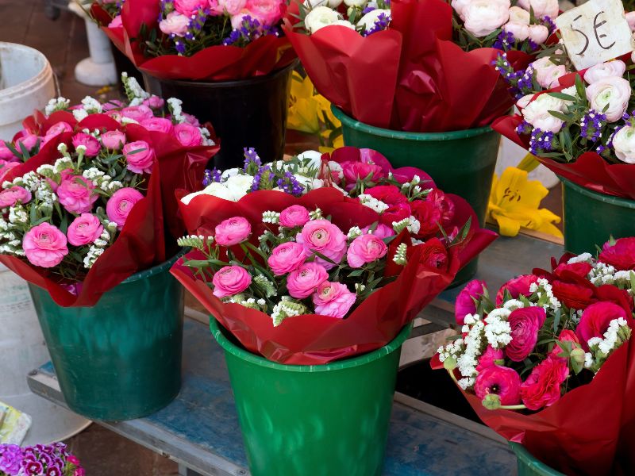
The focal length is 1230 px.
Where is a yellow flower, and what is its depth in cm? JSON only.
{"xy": [520, 205], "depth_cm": 199.7}
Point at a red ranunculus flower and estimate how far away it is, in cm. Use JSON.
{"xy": [524, 332], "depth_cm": 127.5}
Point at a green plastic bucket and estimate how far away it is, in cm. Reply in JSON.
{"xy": [437, 160], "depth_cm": 165.0}
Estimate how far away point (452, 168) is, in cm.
166.2
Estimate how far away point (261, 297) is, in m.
1.395
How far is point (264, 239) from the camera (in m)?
1.411
